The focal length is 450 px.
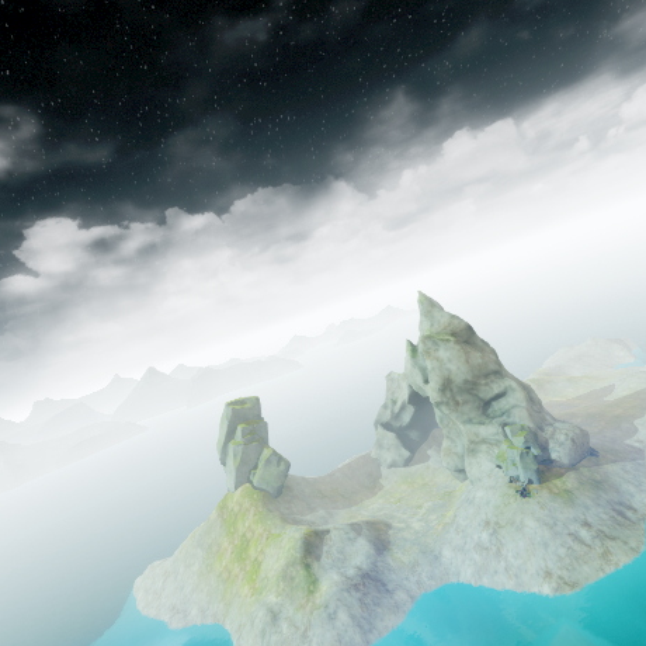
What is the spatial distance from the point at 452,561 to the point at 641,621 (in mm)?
19279

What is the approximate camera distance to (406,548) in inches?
2471

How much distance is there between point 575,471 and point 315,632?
3840 centimetres

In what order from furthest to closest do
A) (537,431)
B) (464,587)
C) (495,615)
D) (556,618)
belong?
(537,431)
(464,587)
(495,615)
(556,618)

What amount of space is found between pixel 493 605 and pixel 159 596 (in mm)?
52847

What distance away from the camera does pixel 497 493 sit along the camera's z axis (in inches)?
2381

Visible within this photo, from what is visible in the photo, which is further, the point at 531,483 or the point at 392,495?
the point at 392,495

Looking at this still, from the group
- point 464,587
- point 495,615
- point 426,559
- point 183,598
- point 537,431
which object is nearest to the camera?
point 495,615

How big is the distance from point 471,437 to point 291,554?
30111 millimetres

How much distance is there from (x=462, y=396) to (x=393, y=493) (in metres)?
22.4

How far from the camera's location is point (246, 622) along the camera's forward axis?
59.5 meters

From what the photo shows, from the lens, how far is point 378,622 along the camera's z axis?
5380 centimetres

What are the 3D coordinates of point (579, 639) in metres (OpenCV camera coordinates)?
(24.98, 30.70, 46.70)

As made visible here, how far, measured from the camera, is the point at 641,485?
6092cm

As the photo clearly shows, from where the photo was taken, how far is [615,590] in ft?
161

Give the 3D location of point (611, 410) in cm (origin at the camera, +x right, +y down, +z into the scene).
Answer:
(5002, 1490, 8036)

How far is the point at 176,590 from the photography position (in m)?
74.2

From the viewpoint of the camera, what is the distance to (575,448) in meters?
63.6

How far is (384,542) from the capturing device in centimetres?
6426

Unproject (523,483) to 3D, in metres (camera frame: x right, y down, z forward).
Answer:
(25.70, 20.43, 59.98)

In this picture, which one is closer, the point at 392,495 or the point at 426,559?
the point at 426,559

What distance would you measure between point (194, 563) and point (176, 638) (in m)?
10.4

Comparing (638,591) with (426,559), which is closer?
(638,591)
